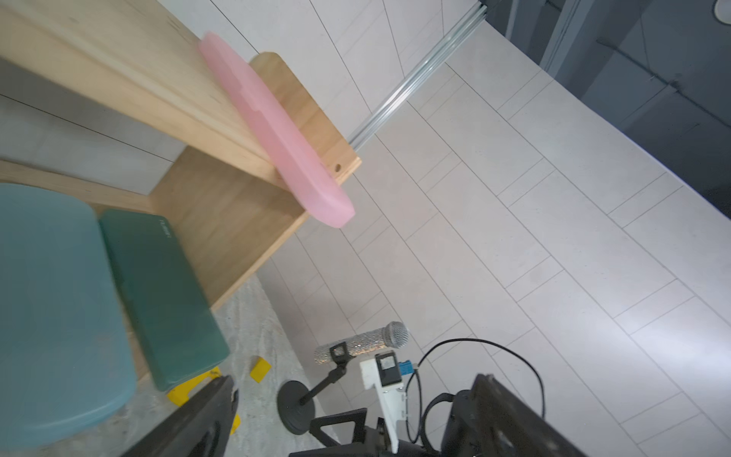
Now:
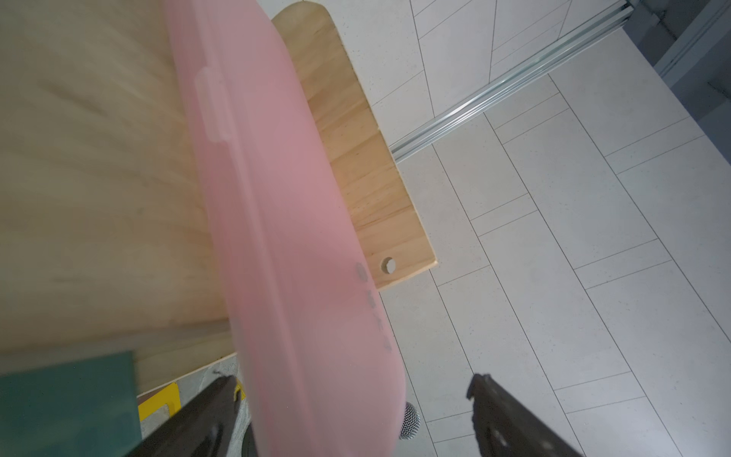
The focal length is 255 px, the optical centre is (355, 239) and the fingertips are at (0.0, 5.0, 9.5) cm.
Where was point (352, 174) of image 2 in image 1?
[310, 132]
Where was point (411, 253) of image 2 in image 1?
[347, 158]
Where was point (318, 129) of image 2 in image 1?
[288, 114]
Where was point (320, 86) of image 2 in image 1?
[283, 94]
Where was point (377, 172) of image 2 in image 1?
[325, 128]
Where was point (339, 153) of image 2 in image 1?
[302, 124]
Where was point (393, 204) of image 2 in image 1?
[333, 139]
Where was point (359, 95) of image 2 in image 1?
[306, 95]
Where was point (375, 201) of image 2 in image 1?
[324, 140]
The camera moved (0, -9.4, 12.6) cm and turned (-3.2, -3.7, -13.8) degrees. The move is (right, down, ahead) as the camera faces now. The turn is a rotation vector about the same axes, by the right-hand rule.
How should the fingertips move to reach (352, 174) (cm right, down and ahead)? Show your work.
Same point in image 1: (310, 132)
Lens distortion: small, but non-square pixels can throw off triangulation
Estimated depth ≈ 14.1 cm
Right of the camera ≈ -0.2 cm
Down from the camera ≈ -3.4 cm
From the fingertips = (right, down, depth) − fingertips = (-0.2, -3.4, 14.1) − (0.0, 5.0, 9.5) = (-0.2, -8.4, 4.6) cm
Between the fingers? no
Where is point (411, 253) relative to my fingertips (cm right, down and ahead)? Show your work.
Same point in image 1: (347, 158)
Lens distortion: small, but non-square pixels can throw off triangulation
Estimated depth ≈ 12.3 cm
Right of the camera = (x − centre x) × depth / focal length = (411 − 355) × 12.3 / 255 = 2.7 cm
Down from the camera = (y − centre y) × depth / focal length = (253 − 239) × 12.3 / 255 = 0.7 cm
From the fingertips = (right, down, depth) − fingertips = (2.7, 0.7, 12.3) − (0.0, 5.0, 9.5) = (2.7, -4.3, 2.8) cm
Between the fingers? no
